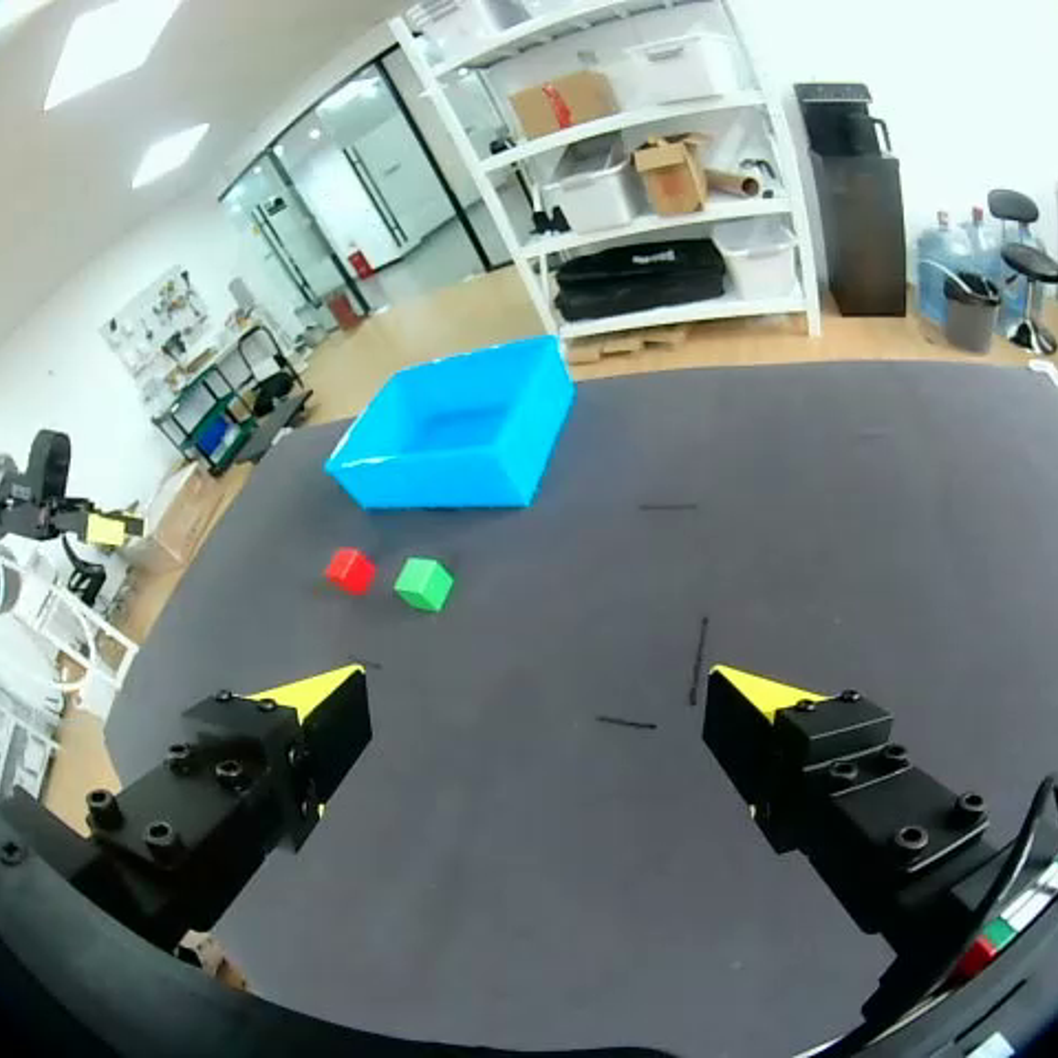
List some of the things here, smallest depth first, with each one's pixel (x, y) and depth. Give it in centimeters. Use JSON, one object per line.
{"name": "green cube", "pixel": [426, 585], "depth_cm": 35.0}
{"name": "red cube", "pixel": [353, 571], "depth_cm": 40.3}
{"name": "blue plastic bin", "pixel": [479, 428], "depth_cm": 51.3}
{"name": "cardboard box", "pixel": [673, 175], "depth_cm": 119.5}
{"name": "white metal shelf", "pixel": [719, 208], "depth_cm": 125.8}
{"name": "white metal shelf", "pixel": [730, 305], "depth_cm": 158.7}
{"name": "black bag", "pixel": [616, 281], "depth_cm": 174.1}

